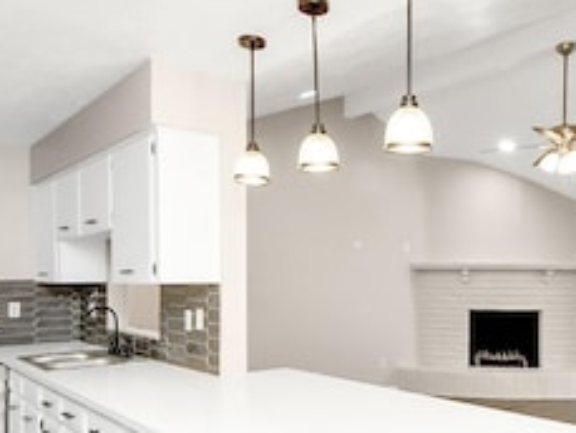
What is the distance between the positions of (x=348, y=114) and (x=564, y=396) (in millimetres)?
3862

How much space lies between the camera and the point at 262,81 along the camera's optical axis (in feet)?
11.2

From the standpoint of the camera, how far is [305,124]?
666cm

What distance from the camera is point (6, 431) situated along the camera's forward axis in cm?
392

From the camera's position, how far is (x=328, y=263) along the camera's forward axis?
662cm

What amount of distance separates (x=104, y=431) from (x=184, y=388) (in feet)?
1.27

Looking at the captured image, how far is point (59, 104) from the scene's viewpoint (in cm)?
390

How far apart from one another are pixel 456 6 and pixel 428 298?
5037mm

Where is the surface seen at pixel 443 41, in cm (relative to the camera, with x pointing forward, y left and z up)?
(289, -71, 76)

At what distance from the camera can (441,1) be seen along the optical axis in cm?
248

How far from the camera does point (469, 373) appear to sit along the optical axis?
22.1ft

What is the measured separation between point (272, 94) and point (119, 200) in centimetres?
103

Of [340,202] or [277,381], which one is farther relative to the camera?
[340,202]

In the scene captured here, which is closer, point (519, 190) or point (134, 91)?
point (134, 91)

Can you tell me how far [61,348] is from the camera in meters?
4.39

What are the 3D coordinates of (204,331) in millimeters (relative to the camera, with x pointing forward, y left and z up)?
(3252, 391, -590)

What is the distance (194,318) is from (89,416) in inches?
33.3

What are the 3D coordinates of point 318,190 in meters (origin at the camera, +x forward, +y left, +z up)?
(6.62, -0.36, 0.23)

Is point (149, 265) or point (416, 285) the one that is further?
point (416, 285)

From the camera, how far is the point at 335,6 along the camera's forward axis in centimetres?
257

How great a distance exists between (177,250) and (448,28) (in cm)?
154
